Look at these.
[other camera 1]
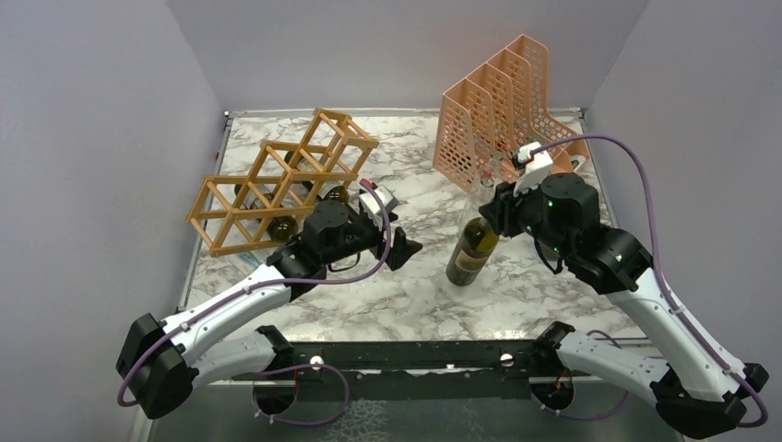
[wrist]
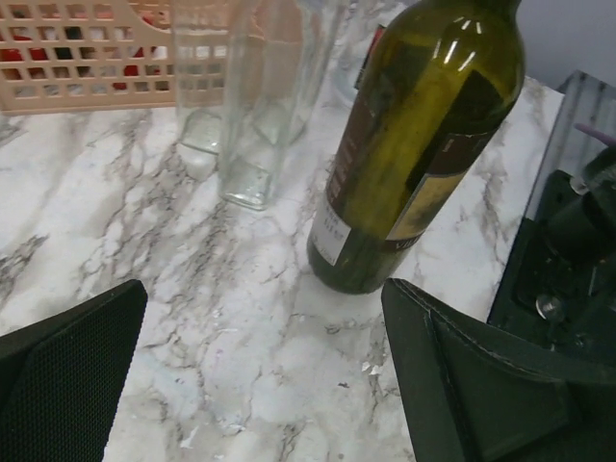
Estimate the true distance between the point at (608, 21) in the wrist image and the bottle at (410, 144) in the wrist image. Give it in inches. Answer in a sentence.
The direct distance between the point at (608, 21) in the wrist image and the bottle at (410, 144) in the wrist image works out to 20.9 inches.
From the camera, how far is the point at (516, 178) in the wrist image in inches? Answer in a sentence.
The camera is separated from the point at (516, 178) in the wrist image by 19.9 inches.
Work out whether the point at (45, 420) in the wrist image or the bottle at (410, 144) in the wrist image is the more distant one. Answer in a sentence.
Checking the point at (45, 420) in the wrist image against the bottle at (410, 144) in the wrist image, the farther from the camera turns out to be the bottle at (410, 144) in the wrist image.
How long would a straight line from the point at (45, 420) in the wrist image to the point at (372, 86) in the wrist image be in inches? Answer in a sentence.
The distance separating the point at (45, 420) in the wrist image and the point at (372, 86) in the wrist image is roughly 7.6 inches.
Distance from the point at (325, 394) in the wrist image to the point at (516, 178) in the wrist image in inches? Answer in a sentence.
Between the point at (516, 178) in the wrist image and the point at (325, 394) in the wrist image, the distance is 13.6 inches.
